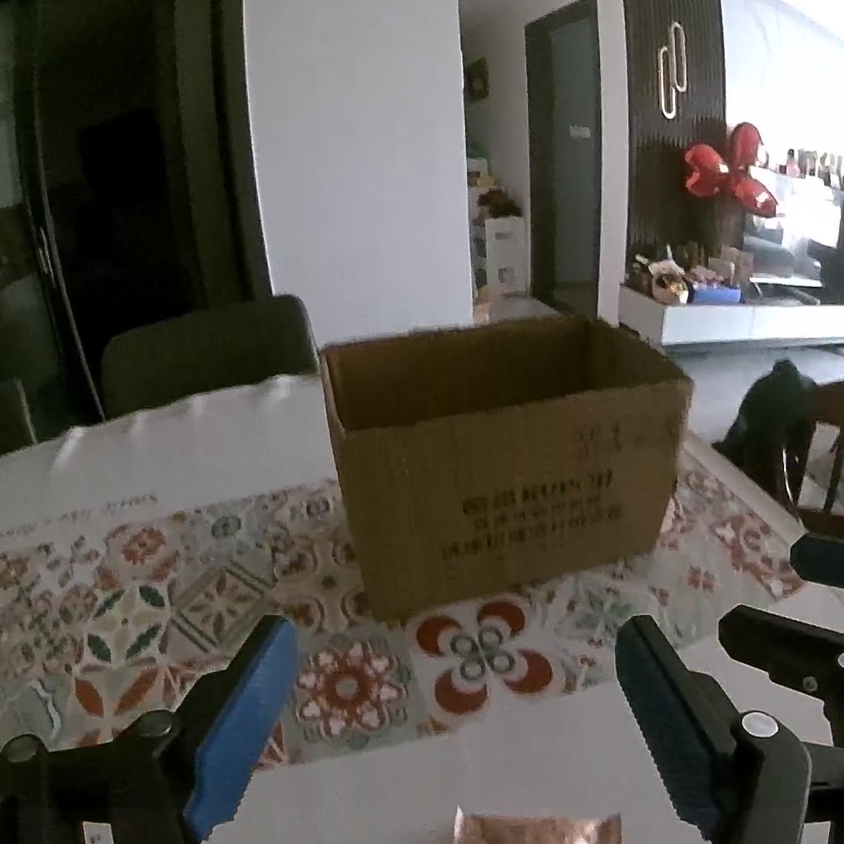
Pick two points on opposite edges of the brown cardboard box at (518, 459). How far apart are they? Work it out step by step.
Actual size: about 20.4 cm
Opposite edges: (497, 323), (538, 579)
Size in pixels = sqrt((538 - 497)^2 + (579 - 323)^2) = 259 px
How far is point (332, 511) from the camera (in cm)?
45.7
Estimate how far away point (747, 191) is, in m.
1.942
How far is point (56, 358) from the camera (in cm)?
125.7
